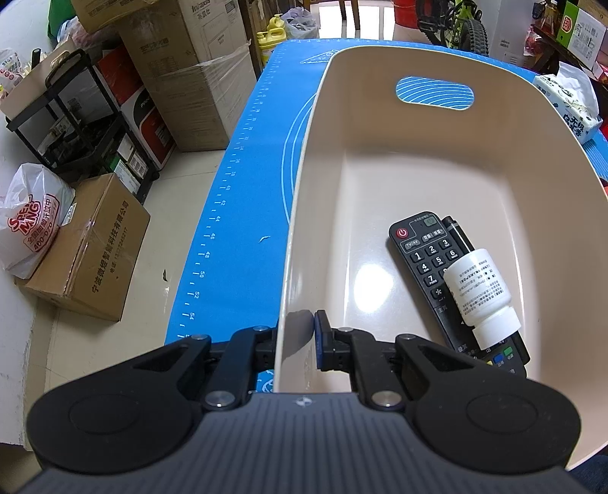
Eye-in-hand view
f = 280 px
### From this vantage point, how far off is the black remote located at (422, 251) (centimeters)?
20.8 cm

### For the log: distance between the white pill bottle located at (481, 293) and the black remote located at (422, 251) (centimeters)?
6.6 cm

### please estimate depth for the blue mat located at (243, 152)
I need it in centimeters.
31.5 cm

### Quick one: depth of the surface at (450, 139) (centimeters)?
25.9 cm

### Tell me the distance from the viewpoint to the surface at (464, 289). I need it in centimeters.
15.6 cm

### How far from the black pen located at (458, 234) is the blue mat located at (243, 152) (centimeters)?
24.7 cm

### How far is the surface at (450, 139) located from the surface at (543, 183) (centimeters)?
11.3 cm

